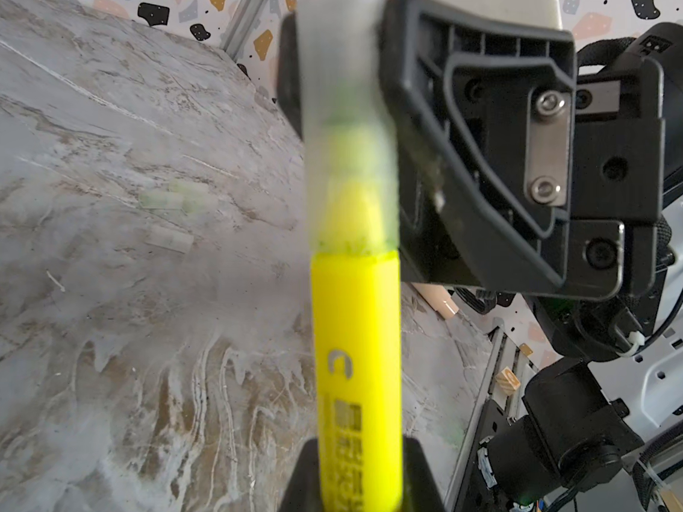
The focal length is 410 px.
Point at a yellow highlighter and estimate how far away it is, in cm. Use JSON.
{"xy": [361, 401], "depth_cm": 6.5}
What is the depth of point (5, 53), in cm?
38.8
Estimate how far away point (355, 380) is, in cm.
6.5
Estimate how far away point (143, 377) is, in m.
0.27
